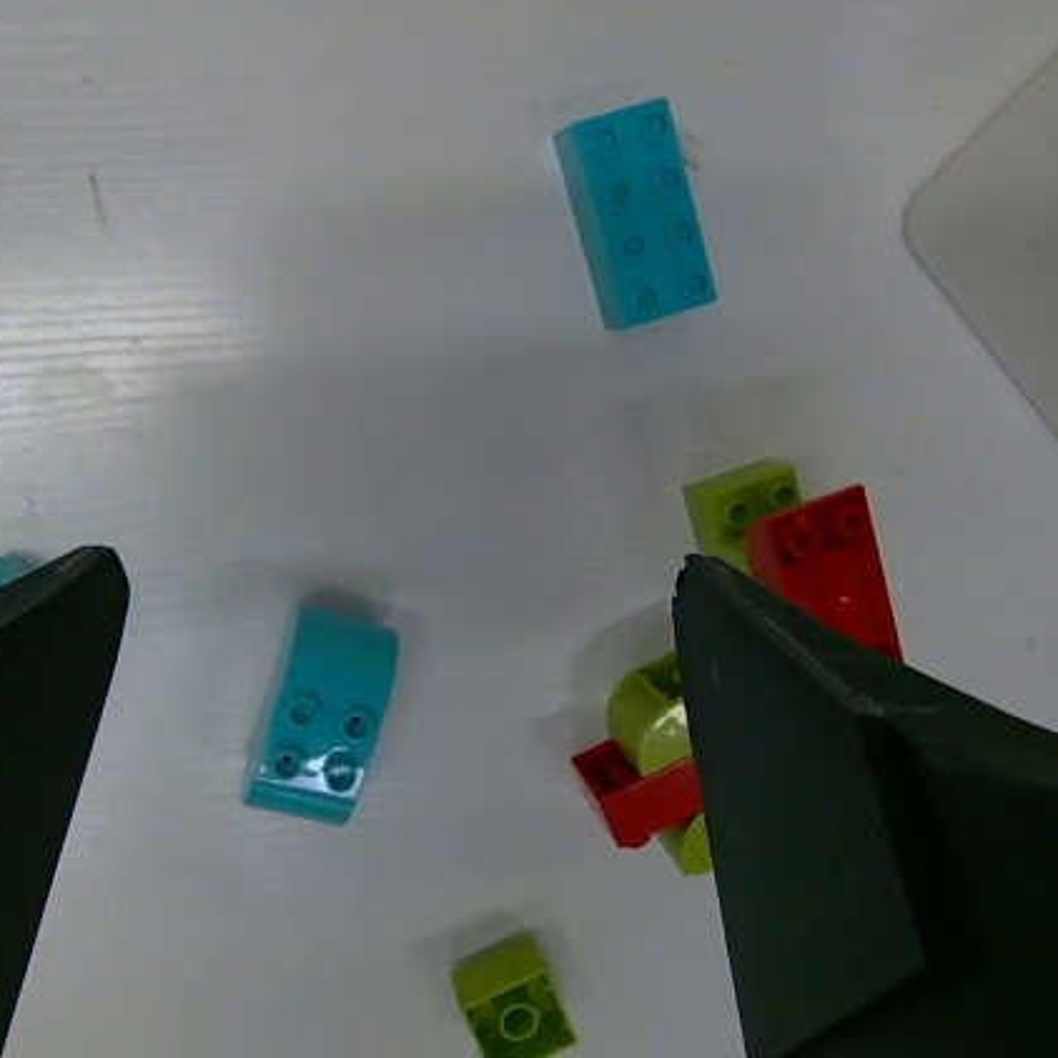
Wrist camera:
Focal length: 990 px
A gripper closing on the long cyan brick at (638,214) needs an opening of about 35 mm.
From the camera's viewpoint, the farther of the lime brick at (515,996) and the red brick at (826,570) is the lime brick.
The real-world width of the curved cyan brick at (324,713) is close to 31 mm.
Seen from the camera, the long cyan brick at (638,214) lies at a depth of 293 mm.
